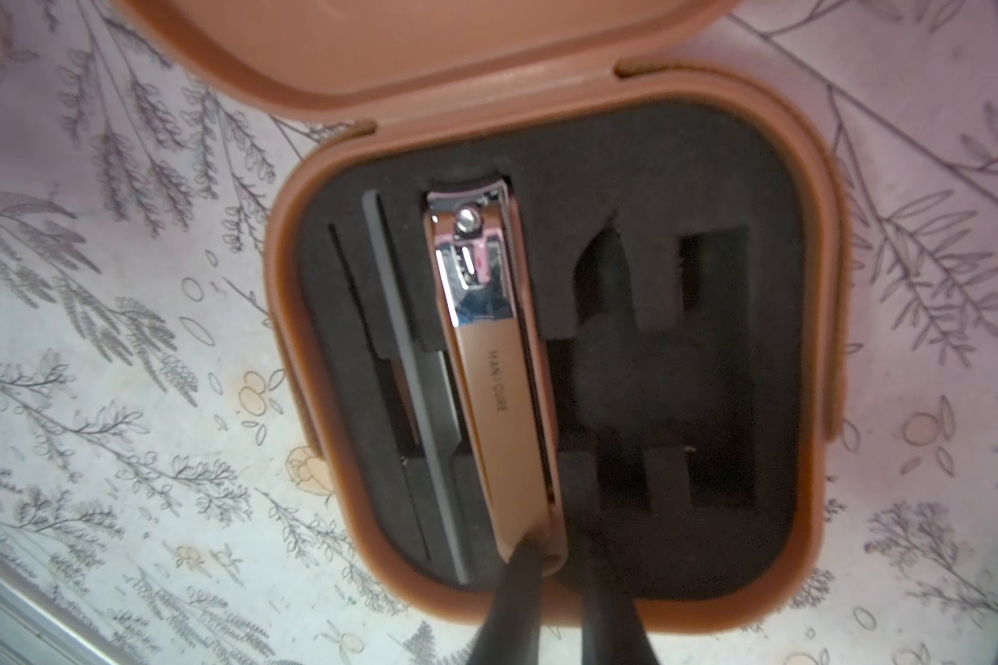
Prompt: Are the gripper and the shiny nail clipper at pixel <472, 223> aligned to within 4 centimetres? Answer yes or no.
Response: No

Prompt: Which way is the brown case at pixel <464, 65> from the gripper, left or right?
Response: left

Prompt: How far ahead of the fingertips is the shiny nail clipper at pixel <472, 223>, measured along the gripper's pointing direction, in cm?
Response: 1.2

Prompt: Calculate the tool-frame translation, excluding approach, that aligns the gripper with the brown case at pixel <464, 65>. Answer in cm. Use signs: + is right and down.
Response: (-1.6, -9.6)

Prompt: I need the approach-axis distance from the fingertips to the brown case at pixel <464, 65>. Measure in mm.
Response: 15

